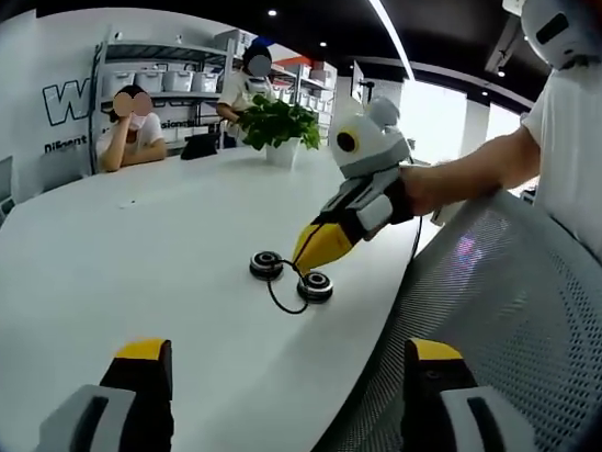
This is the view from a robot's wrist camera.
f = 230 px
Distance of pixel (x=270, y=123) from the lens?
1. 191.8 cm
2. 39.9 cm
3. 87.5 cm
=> 3
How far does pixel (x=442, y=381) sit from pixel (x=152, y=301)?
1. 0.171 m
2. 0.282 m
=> 2
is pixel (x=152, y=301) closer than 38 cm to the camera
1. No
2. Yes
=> 2
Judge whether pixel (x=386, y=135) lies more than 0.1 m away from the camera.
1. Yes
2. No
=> 1
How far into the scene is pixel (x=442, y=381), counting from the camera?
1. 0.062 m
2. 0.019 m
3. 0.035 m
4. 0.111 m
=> 1
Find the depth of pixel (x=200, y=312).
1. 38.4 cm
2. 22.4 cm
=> 2
